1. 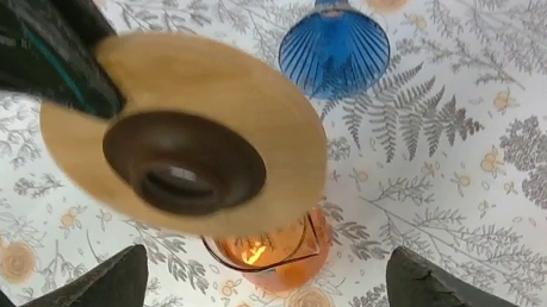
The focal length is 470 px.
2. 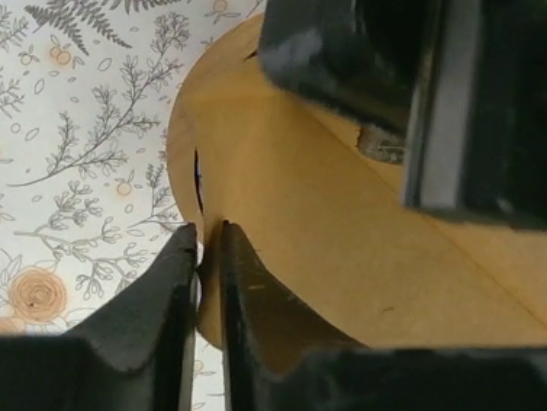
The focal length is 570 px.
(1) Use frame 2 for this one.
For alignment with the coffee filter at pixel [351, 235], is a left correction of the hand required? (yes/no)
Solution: No
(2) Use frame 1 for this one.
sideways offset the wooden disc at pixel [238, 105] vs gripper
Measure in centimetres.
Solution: 0.9 centimetres to the left
